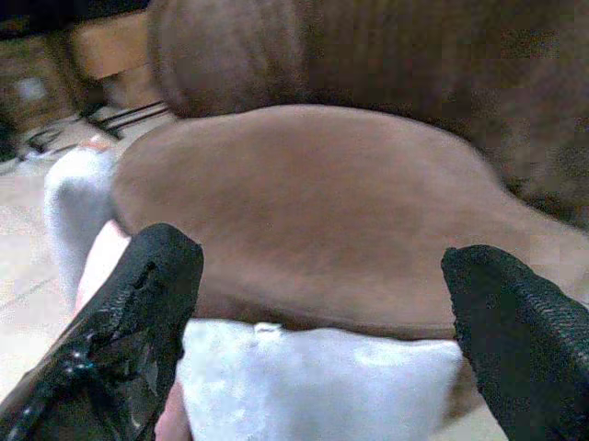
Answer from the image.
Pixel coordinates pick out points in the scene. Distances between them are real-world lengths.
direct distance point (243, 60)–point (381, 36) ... 28.2 cm
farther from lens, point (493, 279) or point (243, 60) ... point (243, 60)
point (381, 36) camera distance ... 68.6 cm
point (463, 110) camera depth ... 60.8 cm
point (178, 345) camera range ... 7.7 cm
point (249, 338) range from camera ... 35.0 cm
